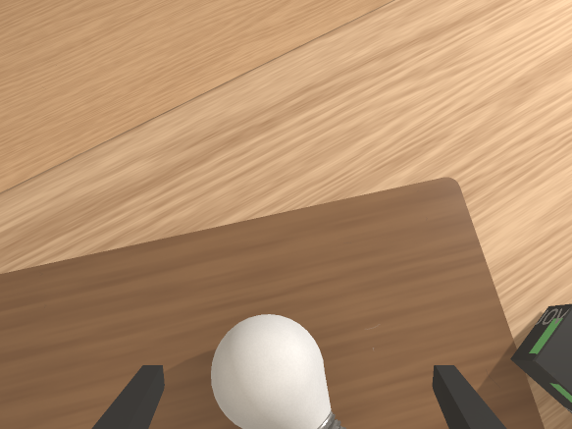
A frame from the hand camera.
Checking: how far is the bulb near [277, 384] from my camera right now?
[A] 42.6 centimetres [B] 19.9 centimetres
B
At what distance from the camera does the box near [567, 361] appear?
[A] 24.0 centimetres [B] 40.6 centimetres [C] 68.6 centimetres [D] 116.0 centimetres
A
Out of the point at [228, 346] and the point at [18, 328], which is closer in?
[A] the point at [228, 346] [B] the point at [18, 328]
A
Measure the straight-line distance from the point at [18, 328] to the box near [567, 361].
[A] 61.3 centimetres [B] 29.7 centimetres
B
